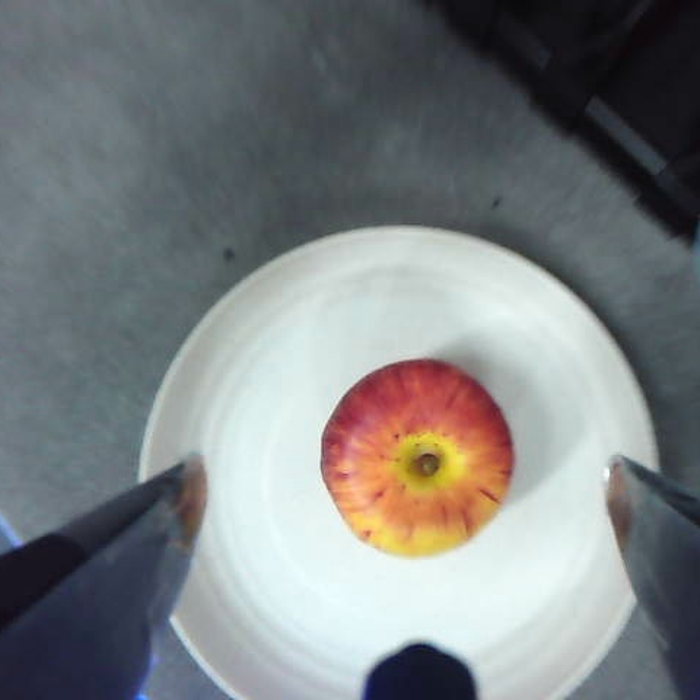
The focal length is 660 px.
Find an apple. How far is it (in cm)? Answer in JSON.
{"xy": [416, 457], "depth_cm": 21.4}
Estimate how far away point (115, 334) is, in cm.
29.3
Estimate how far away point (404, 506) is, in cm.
21.0
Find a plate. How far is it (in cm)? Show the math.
Pixel: (269, 372)
Endpoints: (140, 463), (655, 463)
Size in the image = 655 - 140 = 515 px
True size ≈ 19.9 cm
Distance from the camera = focal length * true size / size in the image = 660 * 19.9 / 515 = 25.5 cm
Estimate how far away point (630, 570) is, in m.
0.12
